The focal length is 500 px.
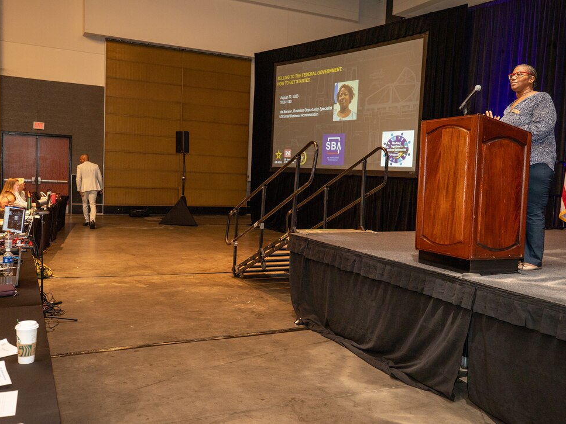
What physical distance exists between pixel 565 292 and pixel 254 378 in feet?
5.97

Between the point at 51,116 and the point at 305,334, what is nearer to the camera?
the point at 305,334

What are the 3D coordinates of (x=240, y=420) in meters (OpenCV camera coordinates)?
(-0.21, 1.06, 2.55)

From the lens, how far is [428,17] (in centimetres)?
852

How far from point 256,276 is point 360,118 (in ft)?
14.9

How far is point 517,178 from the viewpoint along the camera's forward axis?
9.52ft

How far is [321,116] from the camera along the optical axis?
10485 mm

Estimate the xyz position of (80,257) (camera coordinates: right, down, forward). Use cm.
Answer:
(-286, 64, 712)

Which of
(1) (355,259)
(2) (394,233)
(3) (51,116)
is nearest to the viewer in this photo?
(1) (355,259)

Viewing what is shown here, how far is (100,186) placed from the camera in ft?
36.0

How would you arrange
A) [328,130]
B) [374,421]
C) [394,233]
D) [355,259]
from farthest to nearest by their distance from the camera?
[328,130], [394,233], [355,259], [374,421]

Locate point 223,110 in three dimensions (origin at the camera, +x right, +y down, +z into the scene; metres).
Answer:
(-1.68, -2.85, 14.13)

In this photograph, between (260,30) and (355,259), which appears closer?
(355,259)

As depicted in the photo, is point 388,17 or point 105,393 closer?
point 105,393

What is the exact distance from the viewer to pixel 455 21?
8.21 meters

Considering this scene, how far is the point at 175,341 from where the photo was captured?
3790 mm

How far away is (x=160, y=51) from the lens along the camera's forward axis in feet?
43.3

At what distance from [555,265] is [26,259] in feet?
12.1

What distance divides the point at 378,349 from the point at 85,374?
75.3 inches

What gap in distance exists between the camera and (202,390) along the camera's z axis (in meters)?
2.91

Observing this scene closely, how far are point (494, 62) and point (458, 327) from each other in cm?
671

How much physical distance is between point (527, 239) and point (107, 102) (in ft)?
38.9

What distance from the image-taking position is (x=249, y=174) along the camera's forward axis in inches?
578
